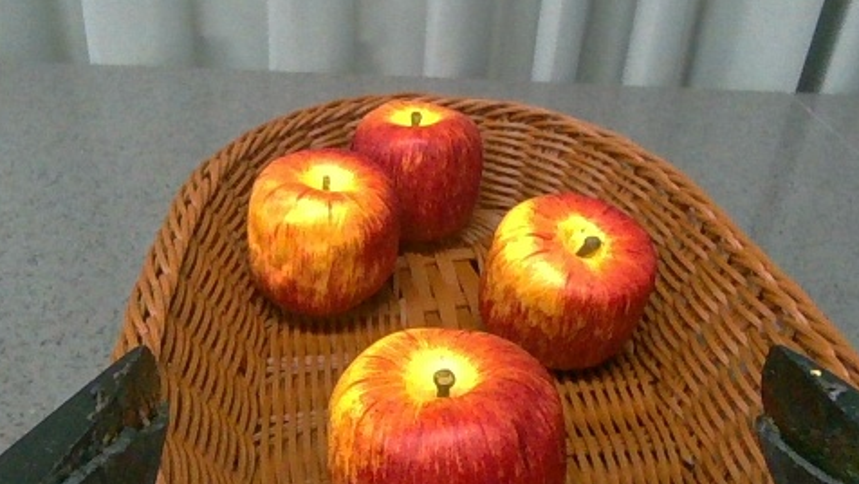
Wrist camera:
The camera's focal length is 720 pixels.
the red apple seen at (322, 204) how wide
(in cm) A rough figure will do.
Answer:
Looks like 6 centimeters.
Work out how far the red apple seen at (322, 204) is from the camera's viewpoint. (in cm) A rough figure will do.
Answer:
Looks like 30 centimeters.
